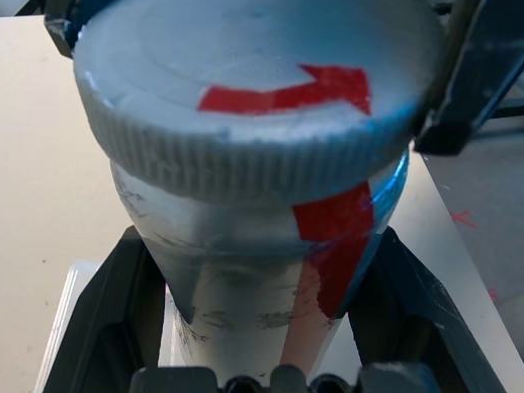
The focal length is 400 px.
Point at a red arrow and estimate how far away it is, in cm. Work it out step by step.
Pixel: (335, 83)
Edge pixels: (207, 90), (368, 90)
Size in pixels = 368 − 207 = 161 px
True size ≈ 2.2 cm
Depth = focal length × true size / size in pixels = 400 × 2.2 / 161 = 5.5 cm
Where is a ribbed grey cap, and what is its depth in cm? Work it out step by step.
Pixel: (238, 83)
Edge pixels: (78, 84), (428, 84)
Size in pixels = 428 − 78 = 350 px
True size ≈ 5.0 cm
Depth = focal length × true size / size in pixels = 400 × 5.0 / 350 = 5.7 cm
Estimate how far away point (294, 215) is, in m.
0.060
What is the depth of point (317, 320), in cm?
8.9
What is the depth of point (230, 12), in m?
0.065
